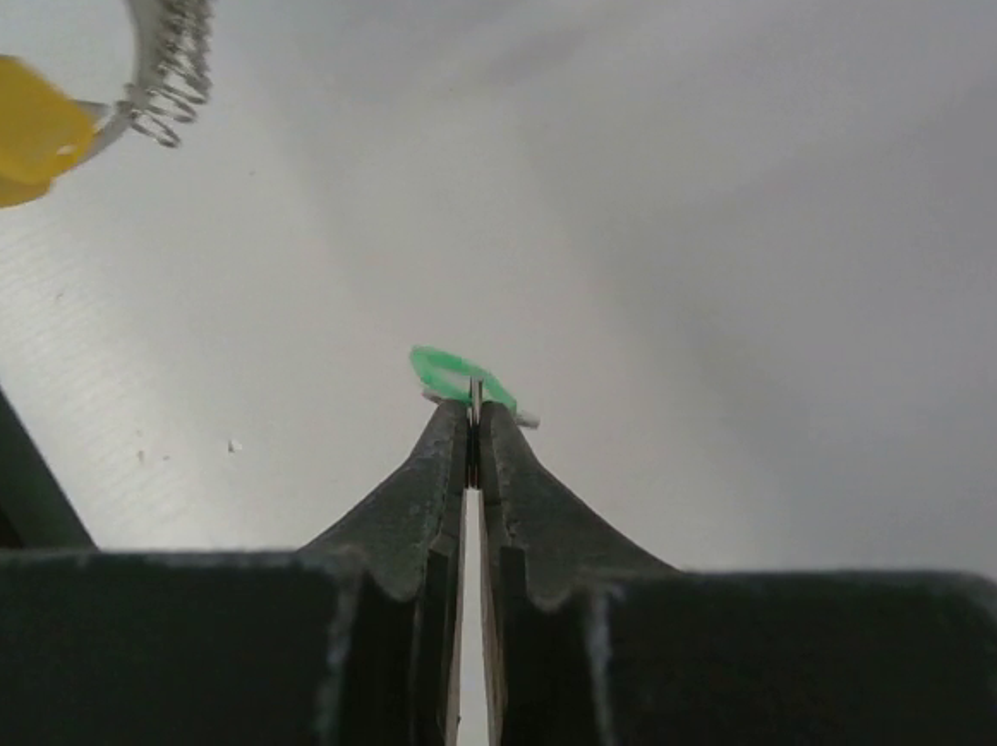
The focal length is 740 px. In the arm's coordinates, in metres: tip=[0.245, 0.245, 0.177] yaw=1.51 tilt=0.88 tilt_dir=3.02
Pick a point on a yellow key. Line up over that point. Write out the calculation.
Yellow key: at (2, 119)
Where the gripper would land: (443, 368)
Offset right in the picture ≈ -0.097 m
Offset up in the picture ≈ 0.062 m
Picture right, in the arm's axes = (cos(yaw), sin(yaw)) = (cos(1.51), sin(1.51)) = (0.061, 0.998)
Picture up, in the arm's axes = (-sin(yaw), cos(yaw)) = (-0.998, 0.061)
Move = offset right × picture right + offset up × picture up = -0.097 × (0.061, 0.998) + 0.062 × (-0.998, 0.061) = (-0.068, -0.093) m
Target = tip + move = (0.245, 0.245) + (-0.068, -0.093) = (0.177, 0.152) m
Length of the move = √((-0.068)² + (-0.093)²) = 0.115 m
Lined up already (within 0.02 m)? 0.115 ≥ 0.02, so no
